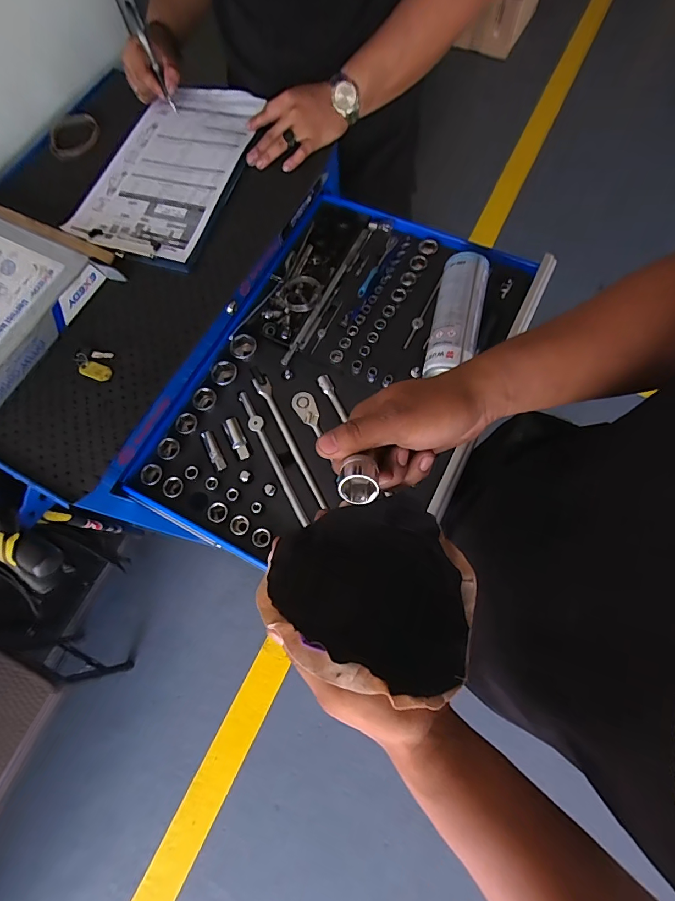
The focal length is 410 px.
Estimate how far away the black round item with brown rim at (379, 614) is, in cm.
31.2
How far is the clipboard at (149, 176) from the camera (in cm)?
65.5
